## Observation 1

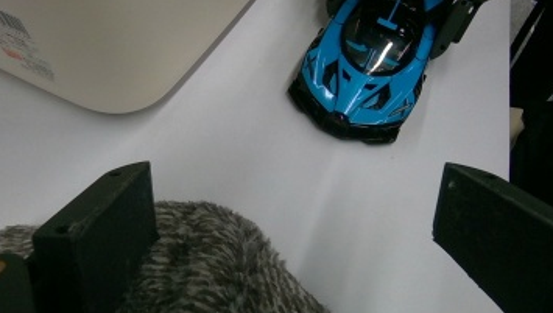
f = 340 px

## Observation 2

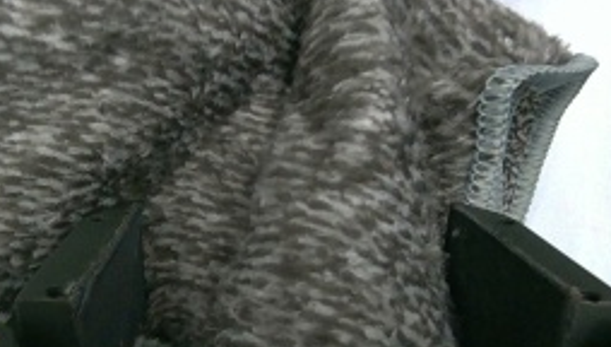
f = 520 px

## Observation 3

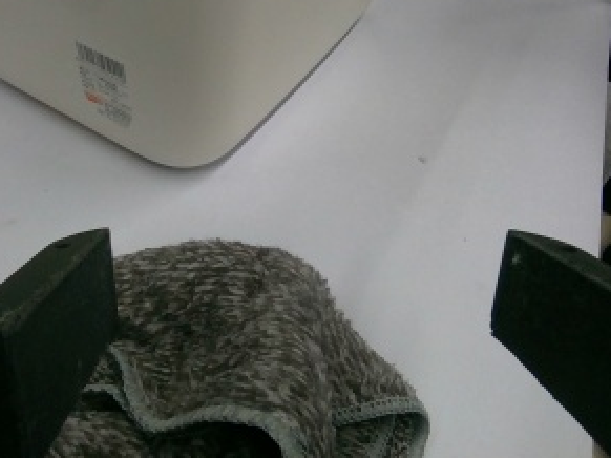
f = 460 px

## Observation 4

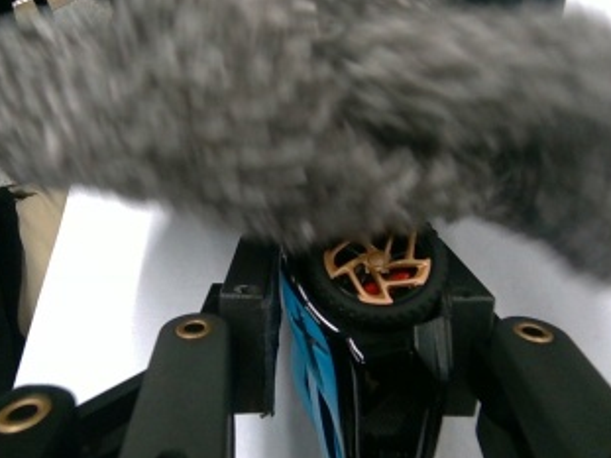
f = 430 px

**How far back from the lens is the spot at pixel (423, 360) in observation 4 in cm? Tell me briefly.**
Its depth is about 7.2 centimetres.

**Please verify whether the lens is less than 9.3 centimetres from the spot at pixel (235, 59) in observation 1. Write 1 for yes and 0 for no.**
0

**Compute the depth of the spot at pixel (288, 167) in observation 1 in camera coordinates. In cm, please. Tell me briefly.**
It's about 17.8 centimetres away.

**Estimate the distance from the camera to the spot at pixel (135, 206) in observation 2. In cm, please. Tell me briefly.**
Maybe 9.4 centimetres.

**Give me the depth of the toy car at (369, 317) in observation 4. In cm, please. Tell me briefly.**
That's 6.9 centimetres.

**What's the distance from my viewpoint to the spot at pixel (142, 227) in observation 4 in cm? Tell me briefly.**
Roughly 15.2 centimetres from the viewpoint.

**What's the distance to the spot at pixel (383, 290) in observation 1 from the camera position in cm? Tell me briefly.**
Maybe 15.3 centimetres.

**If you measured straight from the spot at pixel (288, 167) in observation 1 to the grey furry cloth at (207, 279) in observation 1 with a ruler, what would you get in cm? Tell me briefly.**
It comes to 9.3 centimetres.

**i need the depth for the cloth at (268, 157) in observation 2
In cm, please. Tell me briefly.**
It's roughly 9.7 centimetres from the lens.

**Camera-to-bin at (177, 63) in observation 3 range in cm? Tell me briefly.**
Roughly 16.5 centimetres.

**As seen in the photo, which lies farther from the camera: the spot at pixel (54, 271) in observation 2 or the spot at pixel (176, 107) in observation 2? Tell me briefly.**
The spot at pixel (176, 107) in observation 2 is deeper.

